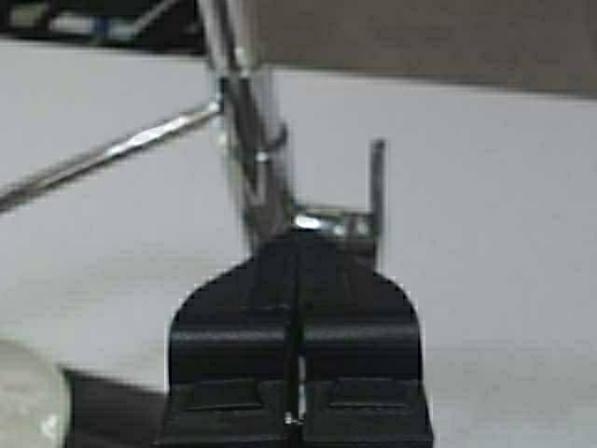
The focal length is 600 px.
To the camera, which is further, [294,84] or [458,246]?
[294,84]

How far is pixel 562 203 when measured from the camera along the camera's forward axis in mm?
640

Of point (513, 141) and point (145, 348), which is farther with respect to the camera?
point (513, 141)

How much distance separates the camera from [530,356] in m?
0.518

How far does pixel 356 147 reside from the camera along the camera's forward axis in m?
0.717

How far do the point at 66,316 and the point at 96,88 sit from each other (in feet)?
1.285

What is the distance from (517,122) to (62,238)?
547 millimetres

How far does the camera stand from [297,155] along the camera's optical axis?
2.328ft

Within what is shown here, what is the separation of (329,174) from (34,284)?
13.01 inches

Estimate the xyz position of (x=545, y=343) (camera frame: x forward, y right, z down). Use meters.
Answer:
(0.525, 0.194, 0.118)

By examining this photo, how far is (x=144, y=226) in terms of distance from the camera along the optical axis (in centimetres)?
64.6

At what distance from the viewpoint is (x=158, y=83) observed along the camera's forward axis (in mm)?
834

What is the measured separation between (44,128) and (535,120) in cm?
62.9

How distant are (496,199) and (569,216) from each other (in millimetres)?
76

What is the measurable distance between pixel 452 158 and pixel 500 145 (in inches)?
2.47

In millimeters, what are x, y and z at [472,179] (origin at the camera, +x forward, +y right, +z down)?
(671, 165, -34)

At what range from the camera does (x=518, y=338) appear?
1.738ft

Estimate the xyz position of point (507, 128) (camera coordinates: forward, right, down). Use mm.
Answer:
(733, 224, -100)

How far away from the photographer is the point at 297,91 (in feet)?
2.644

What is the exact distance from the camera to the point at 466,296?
564 millimetres

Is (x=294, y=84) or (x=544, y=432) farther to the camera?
(x=294, y=84)
